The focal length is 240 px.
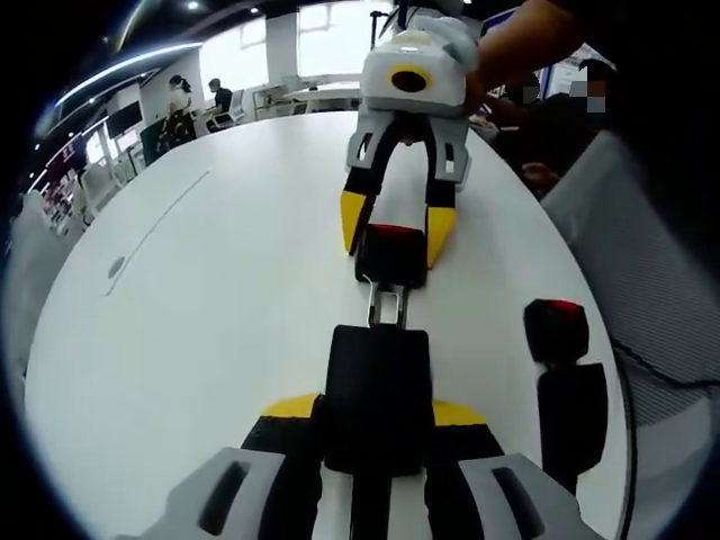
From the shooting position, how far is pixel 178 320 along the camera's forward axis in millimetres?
146

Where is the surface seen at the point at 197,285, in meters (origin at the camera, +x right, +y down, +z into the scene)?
(-0.151, -0.001, 0.168)

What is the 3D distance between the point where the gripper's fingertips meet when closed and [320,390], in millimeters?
35

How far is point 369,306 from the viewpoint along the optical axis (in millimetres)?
158

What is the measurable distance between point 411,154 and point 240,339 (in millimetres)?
355

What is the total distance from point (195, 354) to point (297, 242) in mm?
127

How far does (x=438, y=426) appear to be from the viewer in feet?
0.26

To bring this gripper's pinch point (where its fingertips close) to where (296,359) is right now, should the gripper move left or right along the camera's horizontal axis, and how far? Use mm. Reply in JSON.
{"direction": "left", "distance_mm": 49}

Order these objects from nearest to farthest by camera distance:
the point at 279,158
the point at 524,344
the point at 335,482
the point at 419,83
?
1. the point at 335,482
2. the point at 419,83
3. the point at 524,344
4. the point at 279,158

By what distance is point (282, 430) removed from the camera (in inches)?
2.83

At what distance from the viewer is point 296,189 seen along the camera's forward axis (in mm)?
258

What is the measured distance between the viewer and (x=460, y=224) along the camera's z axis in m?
0.23

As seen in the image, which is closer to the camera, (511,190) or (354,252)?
(354,252)

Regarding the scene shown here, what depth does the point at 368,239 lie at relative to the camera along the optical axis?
0.17 meters

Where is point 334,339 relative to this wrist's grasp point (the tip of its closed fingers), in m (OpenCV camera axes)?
(-0.022, -0.032, 0.001)

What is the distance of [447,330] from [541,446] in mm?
110

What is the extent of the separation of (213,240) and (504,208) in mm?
337

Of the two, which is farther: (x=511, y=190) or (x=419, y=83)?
(x=511, y=190)

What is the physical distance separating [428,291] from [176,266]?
240mm

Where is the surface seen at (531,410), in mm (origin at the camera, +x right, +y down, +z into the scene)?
(107, 83, 116)

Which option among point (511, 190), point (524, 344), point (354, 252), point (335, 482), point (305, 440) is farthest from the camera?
point (511, 190)

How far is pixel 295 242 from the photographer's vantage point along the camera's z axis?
0.656ft

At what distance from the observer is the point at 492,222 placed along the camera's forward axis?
9.18 inches

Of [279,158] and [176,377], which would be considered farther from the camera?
[279,158]

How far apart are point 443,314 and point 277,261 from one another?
0.14 m

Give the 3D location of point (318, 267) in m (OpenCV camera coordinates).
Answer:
(-0.041, -0.015, 0.183)

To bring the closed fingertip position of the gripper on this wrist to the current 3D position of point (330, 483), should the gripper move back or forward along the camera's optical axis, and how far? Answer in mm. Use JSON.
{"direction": "back", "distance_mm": 22}
